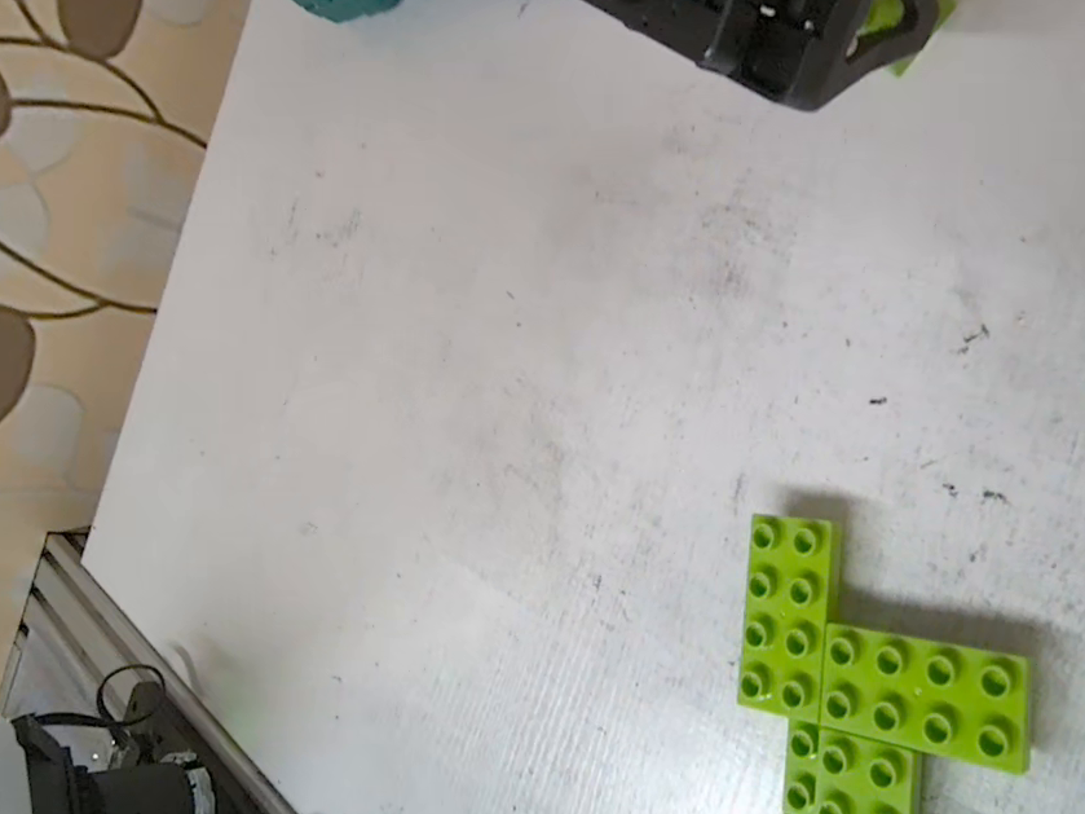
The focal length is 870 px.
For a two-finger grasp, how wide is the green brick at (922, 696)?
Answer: 3 cm
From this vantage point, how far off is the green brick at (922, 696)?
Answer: 27 cm
